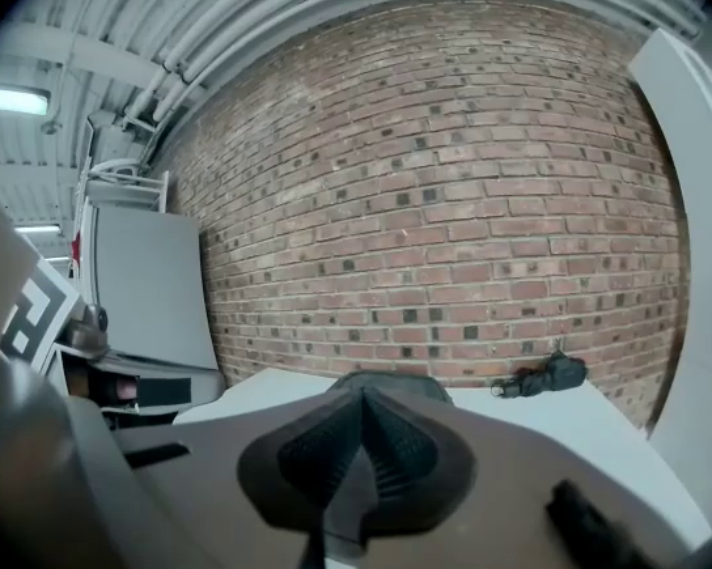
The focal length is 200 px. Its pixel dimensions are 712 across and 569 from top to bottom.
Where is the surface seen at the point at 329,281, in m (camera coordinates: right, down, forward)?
(-0.093, -0.009, 0.681)

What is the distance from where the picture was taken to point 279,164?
72.6cm

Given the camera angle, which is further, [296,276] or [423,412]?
[296,276]

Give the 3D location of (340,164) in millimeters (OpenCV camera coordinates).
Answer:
(-54, -418, 630)

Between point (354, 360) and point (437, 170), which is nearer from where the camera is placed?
point (437, 170)

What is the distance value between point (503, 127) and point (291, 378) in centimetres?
116.1

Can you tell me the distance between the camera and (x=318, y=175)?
2.179ft

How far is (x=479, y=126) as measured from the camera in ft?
1.499

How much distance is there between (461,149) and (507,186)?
17.5 cm

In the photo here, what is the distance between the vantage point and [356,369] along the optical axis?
672 mm

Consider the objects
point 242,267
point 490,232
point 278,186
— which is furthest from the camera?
point 242,267

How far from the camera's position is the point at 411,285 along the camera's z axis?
22.91 inches

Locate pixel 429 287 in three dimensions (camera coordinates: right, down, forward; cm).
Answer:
(21.9, 0.7, 56.3)

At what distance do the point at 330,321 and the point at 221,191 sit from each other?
0.886 m

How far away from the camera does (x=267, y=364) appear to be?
83.6 centimetres

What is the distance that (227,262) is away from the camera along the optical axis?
88.5 centimetres

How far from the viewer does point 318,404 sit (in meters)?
0.084

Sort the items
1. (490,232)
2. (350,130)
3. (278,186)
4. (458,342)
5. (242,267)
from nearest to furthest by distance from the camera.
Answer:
(490,232)
(458,342)
(350,130)
(278,186)
(242,267)

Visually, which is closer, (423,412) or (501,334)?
(423,412)

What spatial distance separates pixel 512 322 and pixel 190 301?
1333mm

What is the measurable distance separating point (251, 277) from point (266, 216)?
274 mm

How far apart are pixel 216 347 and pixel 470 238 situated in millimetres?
1337

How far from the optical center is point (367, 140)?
58.9cm
